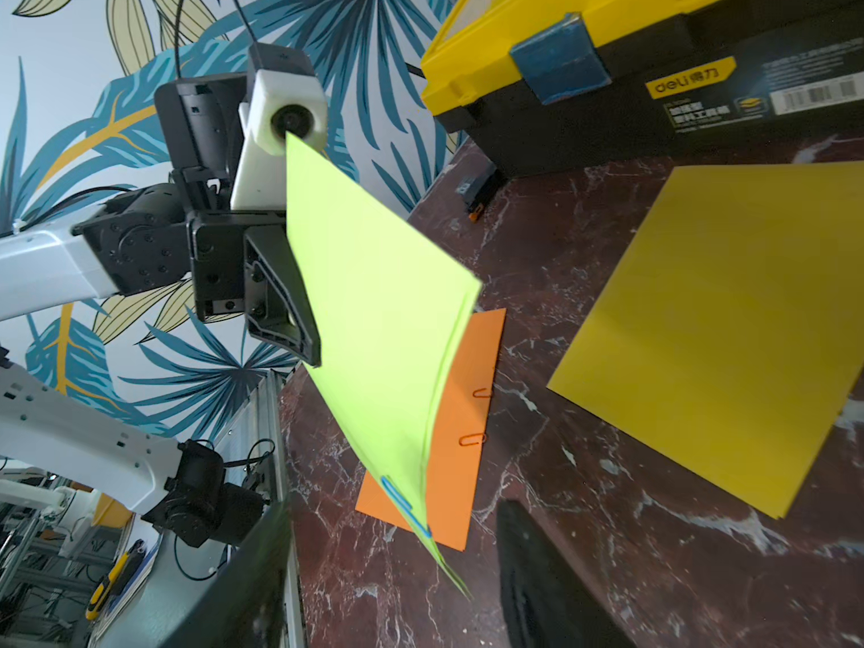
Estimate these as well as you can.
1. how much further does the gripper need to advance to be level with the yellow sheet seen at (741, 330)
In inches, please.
5.8 in
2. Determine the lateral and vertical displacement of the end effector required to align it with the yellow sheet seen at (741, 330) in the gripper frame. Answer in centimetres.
right: 21.9 cm, down: 3.6 cm
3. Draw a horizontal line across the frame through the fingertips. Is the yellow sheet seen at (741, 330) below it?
no
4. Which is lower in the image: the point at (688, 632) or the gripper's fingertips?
the point at (688, 632)
